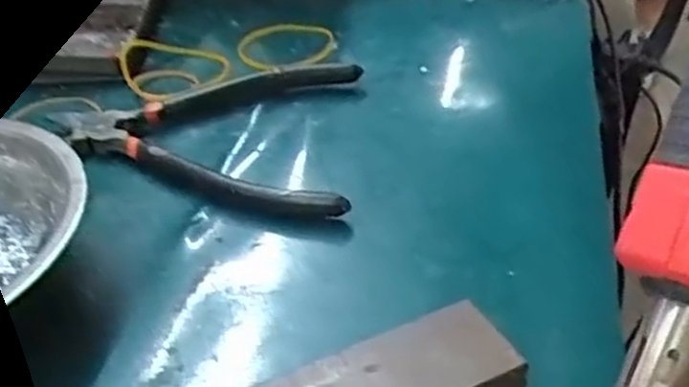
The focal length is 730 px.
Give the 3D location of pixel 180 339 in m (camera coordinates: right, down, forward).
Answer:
(-0.055, 0.049, 0.246)

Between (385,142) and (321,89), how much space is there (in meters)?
0.051

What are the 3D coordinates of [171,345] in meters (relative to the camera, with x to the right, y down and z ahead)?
(-0.058, 0.051, 0.245)

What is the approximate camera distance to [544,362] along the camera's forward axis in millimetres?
235

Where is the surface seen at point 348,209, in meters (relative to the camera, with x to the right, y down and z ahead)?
(0.002, 0.006, 0.290)

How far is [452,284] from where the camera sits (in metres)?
0.264

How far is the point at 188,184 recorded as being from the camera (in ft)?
1.010

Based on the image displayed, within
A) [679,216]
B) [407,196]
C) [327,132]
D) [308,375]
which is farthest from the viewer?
[327,132]

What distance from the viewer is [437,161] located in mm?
323

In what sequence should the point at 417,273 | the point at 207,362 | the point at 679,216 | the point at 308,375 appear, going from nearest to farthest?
the point at 679,216 → the point at 308,375 → the point at 207,362 → the point at 417,273

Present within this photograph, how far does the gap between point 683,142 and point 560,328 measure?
11.6 cm

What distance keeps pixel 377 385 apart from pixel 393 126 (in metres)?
0.159

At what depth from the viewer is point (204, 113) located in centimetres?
35.2

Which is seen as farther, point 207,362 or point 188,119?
point 188,119

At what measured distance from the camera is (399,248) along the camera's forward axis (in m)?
0.279

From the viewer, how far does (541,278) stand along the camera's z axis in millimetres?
265

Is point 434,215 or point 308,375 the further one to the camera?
point 434,215

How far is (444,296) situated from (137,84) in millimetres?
197

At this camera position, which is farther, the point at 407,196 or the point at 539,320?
the point at 407,196

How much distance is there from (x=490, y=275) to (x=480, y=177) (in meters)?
0.061

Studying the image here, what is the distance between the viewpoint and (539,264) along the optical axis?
272mm

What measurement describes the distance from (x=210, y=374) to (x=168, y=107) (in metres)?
0.154

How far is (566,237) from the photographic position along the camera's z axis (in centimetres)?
27.9
